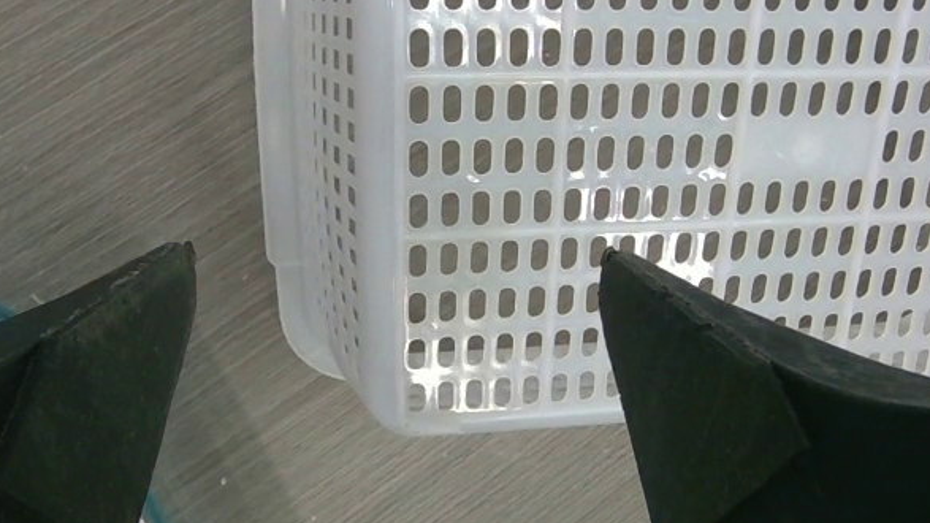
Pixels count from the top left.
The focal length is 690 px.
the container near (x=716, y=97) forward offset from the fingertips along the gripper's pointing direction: 82 mm
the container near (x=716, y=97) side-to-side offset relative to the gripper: right 104 mm
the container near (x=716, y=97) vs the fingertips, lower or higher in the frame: higher
